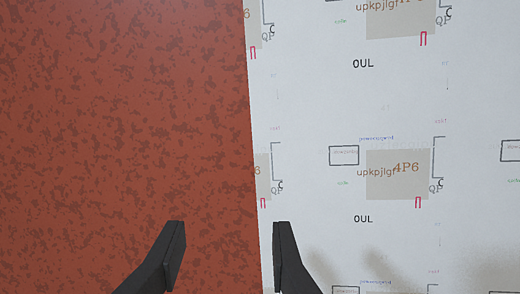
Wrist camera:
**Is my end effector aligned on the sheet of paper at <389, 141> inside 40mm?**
No

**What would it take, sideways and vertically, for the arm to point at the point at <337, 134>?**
Right by 59mm / up by 9mm

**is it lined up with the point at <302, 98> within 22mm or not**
No

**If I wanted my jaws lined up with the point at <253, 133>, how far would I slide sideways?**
Right by 8mm

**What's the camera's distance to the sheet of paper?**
Roughly 185mm

